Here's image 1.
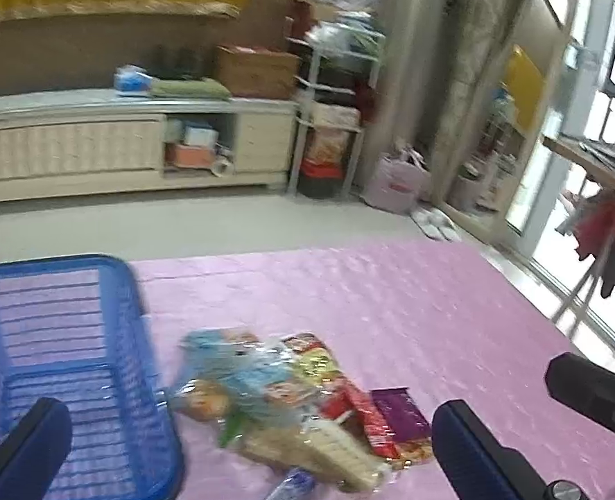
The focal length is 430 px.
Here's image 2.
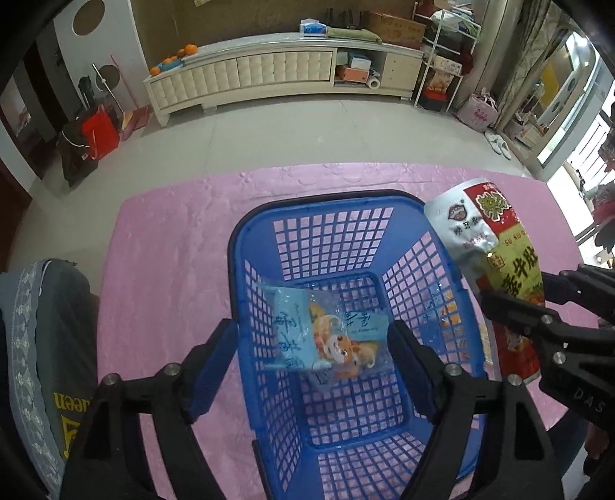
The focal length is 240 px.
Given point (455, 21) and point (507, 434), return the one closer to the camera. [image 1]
Point (507, 434) is the nearer one.
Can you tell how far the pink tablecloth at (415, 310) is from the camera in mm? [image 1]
Approximately 615 millimetres.
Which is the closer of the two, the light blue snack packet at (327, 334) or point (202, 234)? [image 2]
Going with the light blue snack packet at (327, 334).
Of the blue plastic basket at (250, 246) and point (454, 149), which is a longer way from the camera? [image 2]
Point (454, 149), I'd say.
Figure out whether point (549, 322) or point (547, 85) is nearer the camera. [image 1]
Closer: point (549, 322)
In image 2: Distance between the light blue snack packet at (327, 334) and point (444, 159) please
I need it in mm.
Close to 1251 millimetres.
